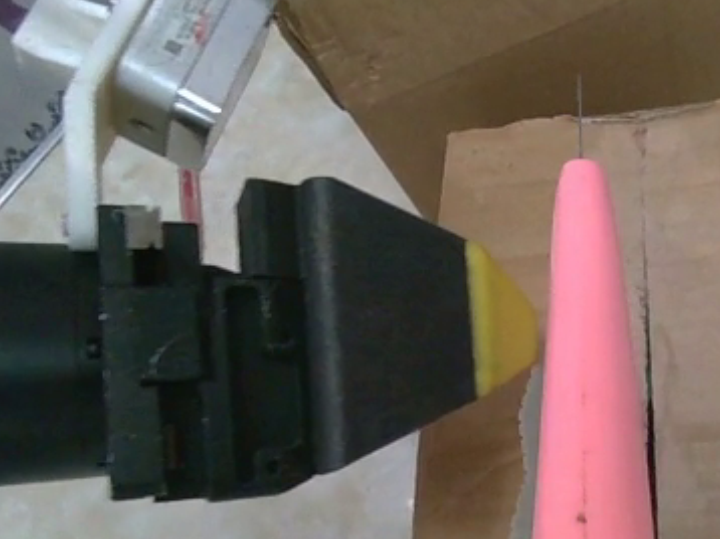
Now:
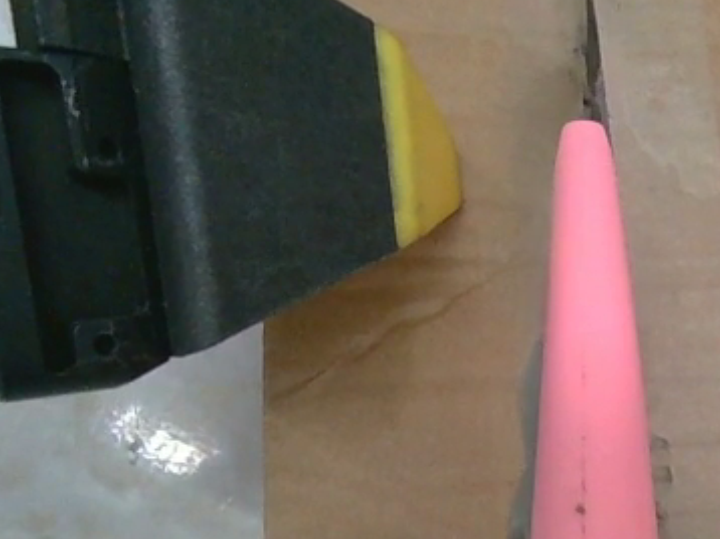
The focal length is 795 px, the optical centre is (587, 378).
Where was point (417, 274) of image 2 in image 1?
[510, 430]
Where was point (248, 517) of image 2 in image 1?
out of view
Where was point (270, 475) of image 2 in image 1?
out of view
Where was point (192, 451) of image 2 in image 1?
hidden
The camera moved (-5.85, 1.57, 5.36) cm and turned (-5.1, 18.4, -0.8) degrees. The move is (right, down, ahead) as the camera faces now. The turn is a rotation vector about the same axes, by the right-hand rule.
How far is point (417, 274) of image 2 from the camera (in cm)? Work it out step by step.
Match in image 1: (510, 430)
Lens distortion: small
With the camera's turn undone = (510, 430) rotated by (5.1, -18.4, 0.8) degrees = (234, 357)
Parallax in x = 234 - 417 = -183 px
Pixels from centre = 234 - 587 = -353 px
Depth = (focal length · move right - pixels from centre · move ahead) / parallax = (795 · (-5.85) - (-353) · 5.36) / (-183) = (-4650.75 - (-1892.08)) / (-183) = -2758.67 / (-183) = 15.1 cm
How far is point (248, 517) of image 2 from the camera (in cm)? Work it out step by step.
Match in image 1: out of view, so can't triangulate
Estimated depth ≈ 28.9 cm
